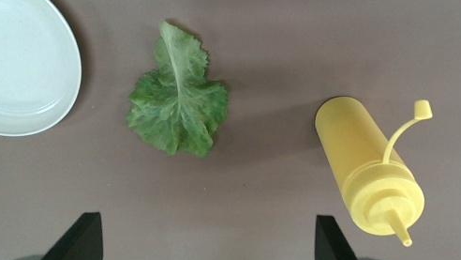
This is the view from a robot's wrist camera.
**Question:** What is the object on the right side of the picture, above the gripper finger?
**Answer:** It is a yellow squeeze bottle with a capped nozzle.

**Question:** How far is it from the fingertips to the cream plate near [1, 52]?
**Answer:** 384 mm

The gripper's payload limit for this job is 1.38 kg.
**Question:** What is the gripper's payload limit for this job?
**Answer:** The payload limit is 1.38 kg.

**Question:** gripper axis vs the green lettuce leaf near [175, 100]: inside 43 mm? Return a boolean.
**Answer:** False

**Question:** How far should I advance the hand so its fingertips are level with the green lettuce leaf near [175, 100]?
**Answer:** 268 mm

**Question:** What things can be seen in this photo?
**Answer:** A white plate, a green leaf, a yellow squeeze bottle and two dark gripper fingers are in view.

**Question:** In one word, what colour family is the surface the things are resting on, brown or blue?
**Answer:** Brown

